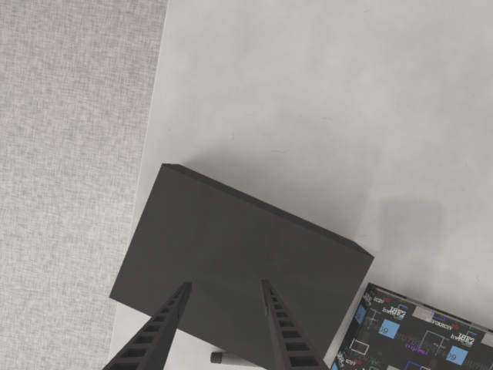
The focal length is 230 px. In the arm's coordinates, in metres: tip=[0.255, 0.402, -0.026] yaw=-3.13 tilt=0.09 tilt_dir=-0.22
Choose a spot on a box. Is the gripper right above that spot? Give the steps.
Box: pixel (235, 265)
Going straight down, the gripper lands at: (228, 278)
Error right in the picture: about 0.005 m
Error up in the picture: about 0.010 m
Picture right, in the arm's axes = (cos(yaw), sin(yaw)) = (cos(-3.13), sin(-3.13)) = (-1.000, -0.012)
Picture up, in the arm's axes = (-sin(yaw), cos(yaw)) = (0.012, -1.000)
Move = error right * picture right + error up * picture up = 0.005 * (-1.000, -0.012) + 0.010 * (0.012, -1.000) = (-0.005, -0.010) m
Goal = tip + move = (0.255, 0.402) + (-0.005, -0.010) = (0.250, 0.392) m
Length of the move = sqrt((-0.005)^2 + (-0.010)^2) = 0.011 m
Lined up (within 0.02 m)? 0.011 < 0.02, so yes
